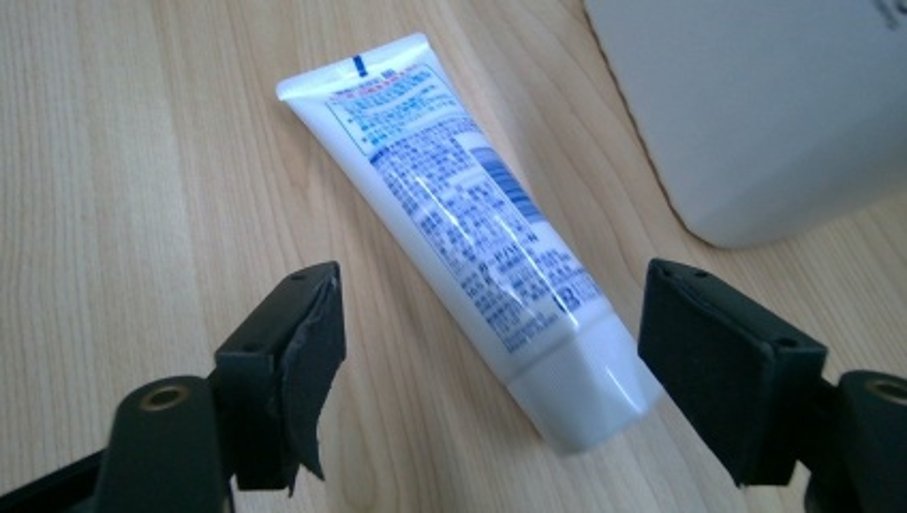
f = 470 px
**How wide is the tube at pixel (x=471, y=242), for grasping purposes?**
The tube at pixel (x=471, y=242): about 4.0 cm.

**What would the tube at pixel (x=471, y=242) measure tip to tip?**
Somewhere around 15.8 cm.

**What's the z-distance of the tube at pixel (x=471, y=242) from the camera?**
Roughly 13.5 cm.

